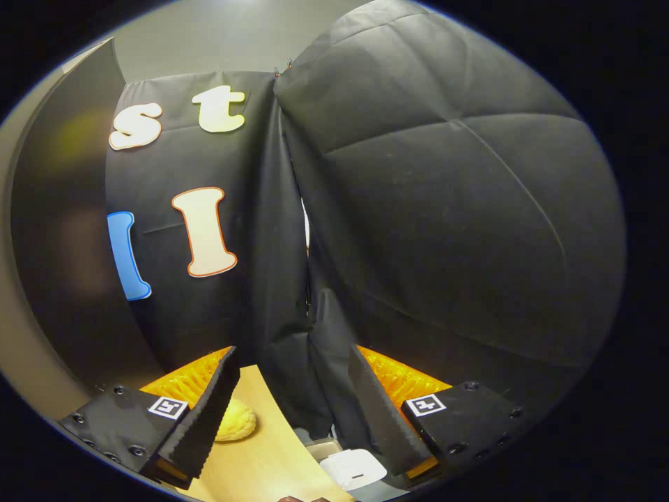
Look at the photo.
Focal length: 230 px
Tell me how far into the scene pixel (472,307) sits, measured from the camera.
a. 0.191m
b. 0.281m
b. 0.281m
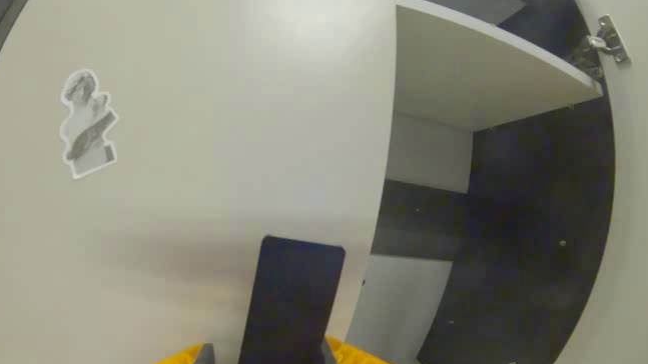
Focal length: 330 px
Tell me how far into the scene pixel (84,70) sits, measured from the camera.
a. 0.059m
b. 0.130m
b. 0.130m
